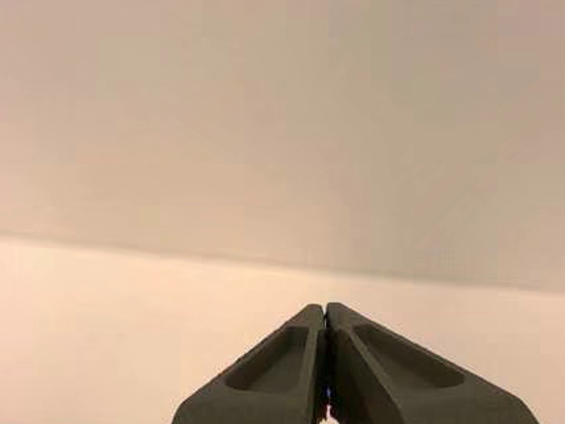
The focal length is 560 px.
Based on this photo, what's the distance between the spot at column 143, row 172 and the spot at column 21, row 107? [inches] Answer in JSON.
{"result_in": 6.1}

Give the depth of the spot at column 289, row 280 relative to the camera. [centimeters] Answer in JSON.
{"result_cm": 66.3}

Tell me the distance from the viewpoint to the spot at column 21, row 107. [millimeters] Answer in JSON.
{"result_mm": 651}

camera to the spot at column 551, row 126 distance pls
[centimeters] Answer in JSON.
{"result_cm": 53.5}

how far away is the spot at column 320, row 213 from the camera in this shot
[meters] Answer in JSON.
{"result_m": 0.641}

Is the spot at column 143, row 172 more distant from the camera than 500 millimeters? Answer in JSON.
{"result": true}

